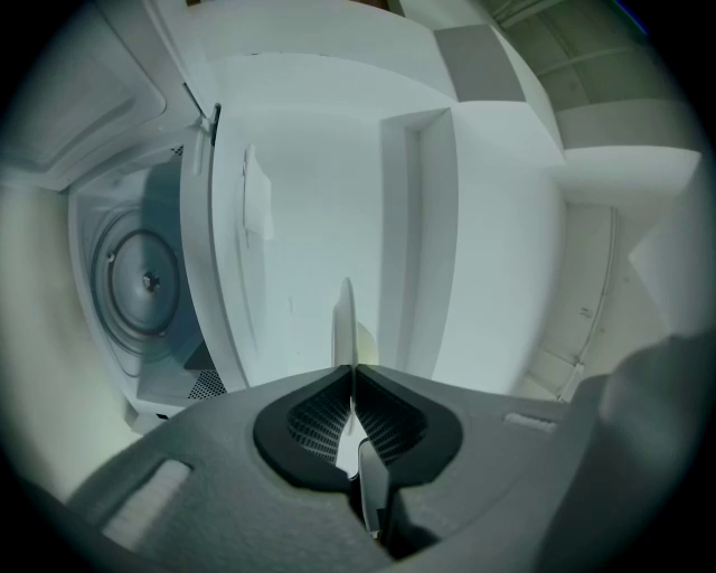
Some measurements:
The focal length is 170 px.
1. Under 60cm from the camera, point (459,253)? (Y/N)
Y.
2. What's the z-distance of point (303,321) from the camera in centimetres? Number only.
50.5
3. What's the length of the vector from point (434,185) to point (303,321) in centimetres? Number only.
59.4
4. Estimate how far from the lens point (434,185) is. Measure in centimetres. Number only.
45.8
